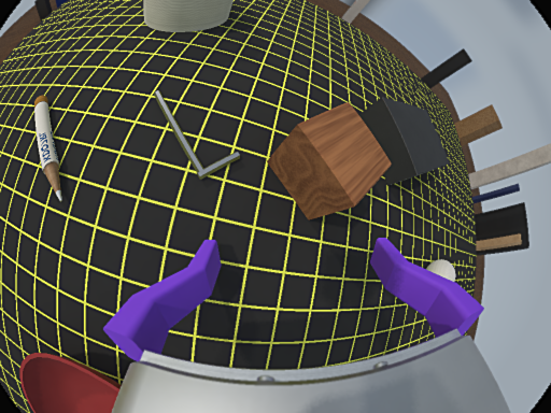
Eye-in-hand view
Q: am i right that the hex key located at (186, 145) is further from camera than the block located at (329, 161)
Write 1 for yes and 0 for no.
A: 1
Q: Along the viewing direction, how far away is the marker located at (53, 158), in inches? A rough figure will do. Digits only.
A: 3
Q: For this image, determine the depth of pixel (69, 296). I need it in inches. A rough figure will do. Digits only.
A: 3
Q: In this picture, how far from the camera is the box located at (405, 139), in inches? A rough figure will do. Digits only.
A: 6
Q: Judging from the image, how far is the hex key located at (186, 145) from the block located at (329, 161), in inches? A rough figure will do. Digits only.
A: 4
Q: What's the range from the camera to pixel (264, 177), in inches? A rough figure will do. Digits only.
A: 6
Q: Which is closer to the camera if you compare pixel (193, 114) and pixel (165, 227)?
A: pixel (165, 227)
